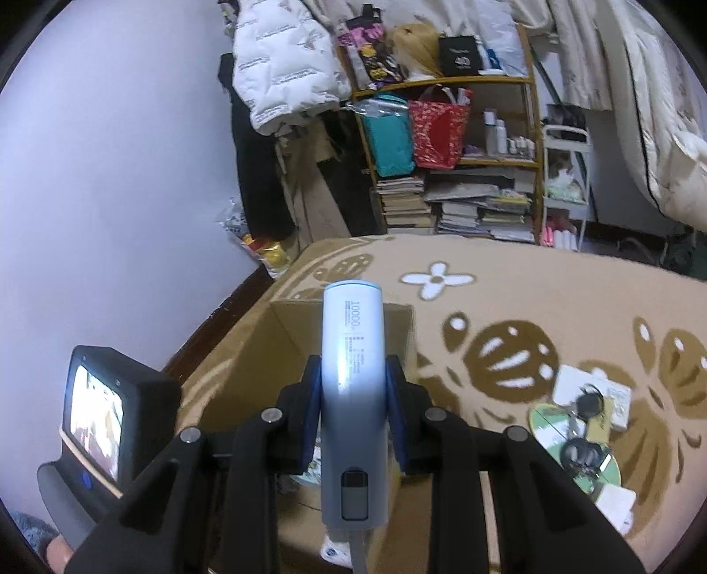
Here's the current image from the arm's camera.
- the box at pixel [283, 353] depth value: 28.5 cm.
- measured depth of the cluttered bookshelf at pixel [455, 177]: 98.9 cm.
- camera proximity the patterned beige rug at pixel [530, 300] vs the spot at pixel [127, 281]: The patterned beige rug at pixel [530, 300].
- depth margin the spot at pixel [144, 214] over the green disc at pixel [549, 435]: 60.7 cm.
- farther of the spot at pixel [286, 262] and the light blue power bank at pixel [354, 375]: The spot at pixel [286, 262].
